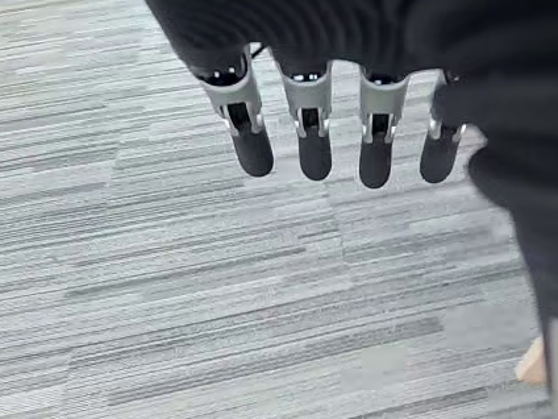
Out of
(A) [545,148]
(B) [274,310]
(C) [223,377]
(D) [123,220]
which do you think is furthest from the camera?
(D) [123,220]

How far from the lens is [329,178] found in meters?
0.927

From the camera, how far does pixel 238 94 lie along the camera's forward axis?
12.4cm

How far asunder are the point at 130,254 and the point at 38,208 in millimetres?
270

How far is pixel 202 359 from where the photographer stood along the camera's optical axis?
0.662 meters

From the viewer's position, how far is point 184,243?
2.777 ft

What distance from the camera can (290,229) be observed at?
2.738 feet

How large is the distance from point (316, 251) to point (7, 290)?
583 millimetres

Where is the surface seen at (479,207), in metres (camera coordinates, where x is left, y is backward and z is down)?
(-0.408, -0.805, -0.006)

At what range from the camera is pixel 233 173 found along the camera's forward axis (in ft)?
3.207

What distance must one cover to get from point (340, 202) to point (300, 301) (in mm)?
257

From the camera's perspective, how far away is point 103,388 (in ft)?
2.156

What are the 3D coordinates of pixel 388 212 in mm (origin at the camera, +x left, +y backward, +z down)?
(-226, -832, 6)

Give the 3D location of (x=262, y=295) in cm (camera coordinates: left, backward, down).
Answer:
(2.9, -73.0, 15.4)

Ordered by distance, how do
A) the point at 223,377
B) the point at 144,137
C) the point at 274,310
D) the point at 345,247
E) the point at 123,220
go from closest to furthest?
1. the point at 223,377
2. the point at 274,310
3. the point at 345,247
4. the point at 123,220
5. the point at 144,137

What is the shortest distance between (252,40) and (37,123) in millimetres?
1273

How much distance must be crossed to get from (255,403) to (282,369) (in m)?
0.064

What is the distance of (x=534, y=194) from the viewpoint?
6.2 centimetres

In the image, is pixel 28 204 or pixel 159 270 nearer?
pixel 159 270

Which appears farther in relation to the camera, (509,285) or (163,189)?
(163,189)

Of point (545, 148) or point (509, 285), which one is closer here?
point (545, 148)

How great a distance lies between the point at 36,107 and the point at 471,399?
1.277 m

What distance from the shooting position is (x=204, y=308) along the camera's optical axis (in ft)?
2.400
